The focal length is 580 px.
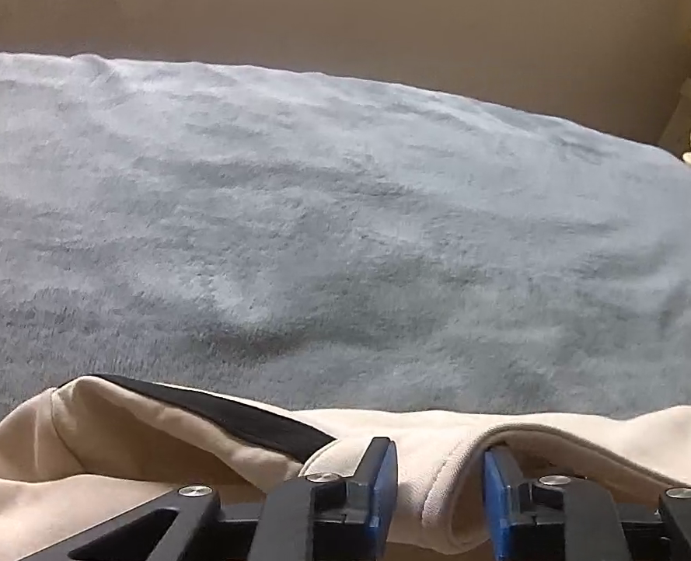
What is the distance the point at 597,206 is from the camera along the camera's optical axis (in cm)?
53.3

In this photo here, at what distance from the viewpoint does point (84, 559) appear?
76 millimetres

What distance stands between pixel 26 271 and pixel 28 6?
3.652 feet

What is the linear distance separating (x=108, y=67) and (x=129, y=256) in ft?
1.091

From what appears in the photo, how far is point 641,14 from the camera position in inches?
49.66

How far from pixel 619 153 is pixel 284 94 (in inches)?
16.73

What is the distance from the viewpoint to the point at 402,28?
1.257 meters

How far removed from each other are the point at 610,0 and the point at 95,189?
1.357 metres

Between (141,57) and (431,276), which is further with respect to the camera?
(141,57)

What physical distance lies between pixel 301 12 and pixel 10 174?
986mm

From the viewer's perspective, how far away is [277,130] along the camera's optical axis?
1.654 feet

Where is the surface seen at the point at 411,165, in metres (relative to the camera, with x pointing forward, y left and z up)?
(0.507, -0.057, 0.102)

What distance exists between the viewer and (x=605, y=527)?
0.076 metres

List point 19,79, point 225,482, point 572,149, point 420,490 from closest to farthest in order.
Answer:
1. point 420,490
2. point 225,482
3. point 19,79
4. point 572,149

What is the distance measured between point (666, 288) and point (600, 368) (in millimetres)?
157

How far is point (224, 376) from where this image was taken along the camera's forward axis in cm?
28.2

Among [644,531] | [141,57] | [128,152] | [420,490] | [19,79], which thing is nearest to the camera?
[644,531]

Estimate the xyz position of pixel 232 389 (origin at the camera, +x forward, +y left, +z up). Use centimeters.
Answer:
(27.8, 5.6, -5.2)

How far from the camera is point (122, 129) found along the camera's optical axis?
0.455m

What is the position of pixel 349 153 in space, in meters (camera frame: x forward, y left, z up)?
(0.494, -0.002, 0.109)

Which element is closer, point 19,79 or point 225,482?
point 225,482

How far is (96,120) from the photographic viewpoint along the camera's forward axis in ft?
1.508

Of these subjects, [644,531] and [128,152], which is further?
[128,152]
